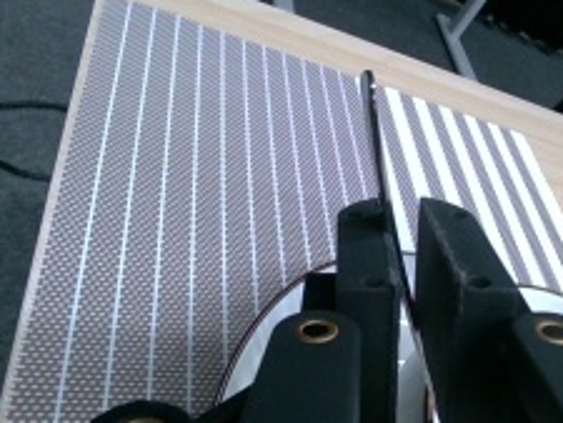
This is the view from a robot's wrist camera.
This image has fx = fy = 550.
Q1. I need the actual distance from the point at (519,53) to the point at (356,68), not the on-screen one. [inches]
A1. 91.7 inches

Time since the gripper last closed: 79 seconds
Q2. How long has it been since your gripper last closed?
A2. It has been 79 seconds since my gripper last closed.

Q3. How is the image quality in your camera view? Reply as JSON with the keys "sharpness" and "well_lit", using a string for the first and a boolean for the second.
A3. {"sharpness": "slightly soft", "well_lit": true}

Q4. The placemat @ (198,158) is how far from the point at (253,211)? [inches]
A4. 1.4 inches

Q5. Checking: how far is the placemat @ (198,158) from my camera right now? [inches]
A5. 10.0 inches

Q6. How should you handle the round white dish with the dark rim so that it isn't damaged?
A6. Move slowly around it and avoid knocking or pressing hard on its rim, since it could chip.

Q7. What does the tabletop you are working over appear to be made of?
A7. Light wood or wood-look laminate

